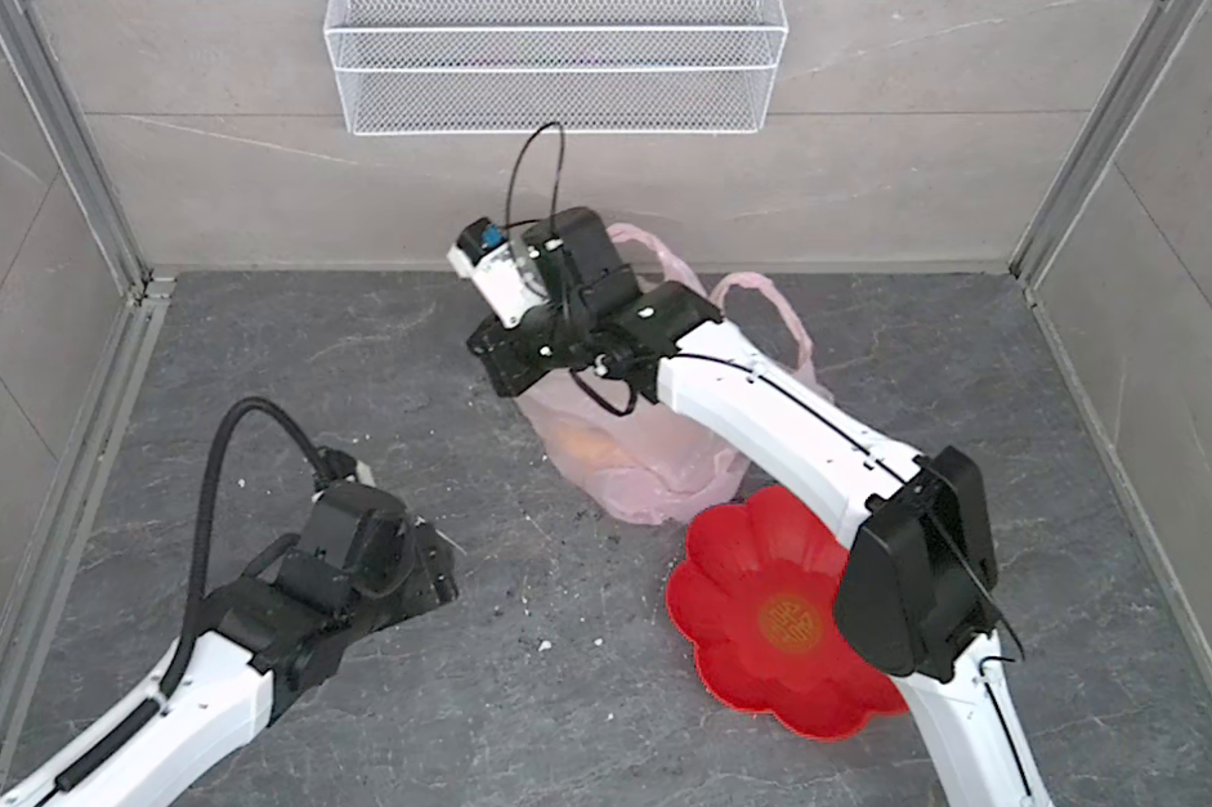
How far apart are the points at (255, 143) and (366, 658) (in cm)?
60.8
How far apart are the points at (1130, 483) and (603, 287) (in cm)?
76.3
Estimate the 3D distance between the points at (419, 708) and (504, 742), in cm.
8.6
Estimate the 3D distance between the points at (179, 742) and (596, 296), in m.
0.405
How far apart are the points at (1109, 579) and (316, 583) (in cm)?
80.7
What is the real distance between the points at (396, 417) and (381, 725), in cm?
34.4
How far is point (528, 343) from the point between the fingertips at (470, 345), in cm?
12.3
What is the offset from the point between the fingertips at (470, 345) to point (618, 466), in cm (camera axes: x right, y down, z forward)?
14.9, 12.6, 7.3
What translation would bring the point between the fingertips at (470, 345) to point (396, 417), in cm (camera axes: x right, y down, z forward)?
-9.9, 8.2, 17.3
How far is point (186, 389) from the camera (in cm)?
111.7
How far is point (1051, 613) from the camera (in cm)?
93.9
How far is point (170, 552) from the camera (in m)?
0.978
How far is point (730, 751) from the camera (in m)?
0.850
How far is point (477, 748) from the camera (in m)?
0.850
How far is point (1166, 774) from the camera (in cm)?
84.1
